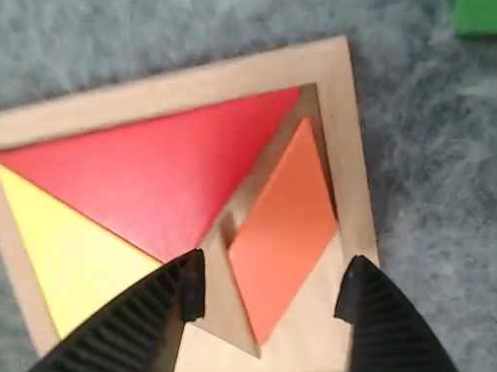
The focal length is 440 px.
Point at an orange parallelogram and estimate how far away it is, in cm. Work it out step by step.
Position in the image: (284, 232)
Opposite edges: (250, 212), (321, 253)
Span in pixels = sqrt((321 - 250)**2 + (253 - 212)**2) = 82 px
True span ~ 2.6 cm
Depth = focal length * true span / span in pixels = 440 * 2.6 / 82 = 14.0 cm
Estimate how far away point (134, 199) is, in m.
0.138
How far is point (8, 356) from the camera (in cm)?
17.0
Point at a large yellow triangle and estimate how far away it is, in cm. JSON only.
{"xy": [67, 253], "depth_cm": 14.6}
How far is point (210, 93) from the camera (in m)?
0.127
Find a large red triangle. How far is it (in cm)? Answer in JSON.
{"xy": [165, 188], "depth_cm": 13.6}
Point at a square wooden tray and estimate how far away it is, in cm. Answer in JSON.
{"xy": [155, 90], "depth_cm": 12.9}
